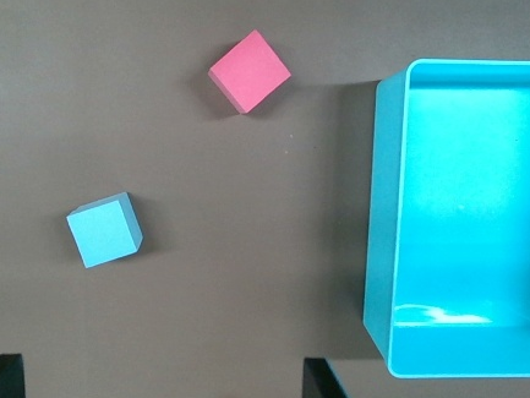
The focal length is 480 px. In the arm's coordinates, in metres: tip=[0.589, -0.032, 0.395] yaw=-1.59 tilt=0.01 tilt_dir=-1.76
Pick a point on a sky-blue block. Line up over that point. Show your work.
Sky-blue block: at (104, 224)
Spot straight below the gripper: (184, 207)
Error right in the picture: about -0.083 m
Error up in the picture: about -0.009 m
Picture right, in the arm's axes = (cos(yaw), sin(yaw)) = (cos(-1.59), sin(-1.59)) = (-0.019, -1.000)
Picture up, in the arm's axes = (-sin(yaw), cos(yaw)) = (1.000, -0.019)
Move = error right * picture right + error up * picture up = -0.083 * (-0.019, -1.000) + (-0.009) * (1.000, -0.019) = (-0.007, 0.083) m
Goal = tip + move = (0.589, -0.032) + (-0.007, 0.083) = (0.582, 0.051) m
Length of the move = sqrt((-0.007)^2 + 0.083^2) = 0.083 m
Lined up already (within 0.02 m)? 0.083 >= 0.02, so no
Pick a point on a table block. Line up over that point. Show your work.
Table block: at (251, 70)
Spot straight below the gripper: (184, 207)
Error right in the picture: about 0.070 m
Error up in the picture: about 0.147 m
Picture right, in the arm's axes = (cos(yaw), sin(yaw)) = (cos(-1.59), sin(-1.59)) = (-0.019, -1.000)
Picture up, in the arm's axes = (-sin(yaw), cos(yaw)) = (1.000, -0.019)
Move = error right * picture right + error up * picture up = 0.070 * (-0.019, -1.000) + 0.147 * (1.000, -0.019) = (0.146, -0.073) m
Goal = tip + move = (0.589, -0.032) + (0.146, -0.073) = (0.735, -0.105) m
Length of the move = sqrt(0.146^2 + (-0.073)^2) = 0.163 m
Lined up already (within 0.02 m)? 0.163 >= 0.02, so no
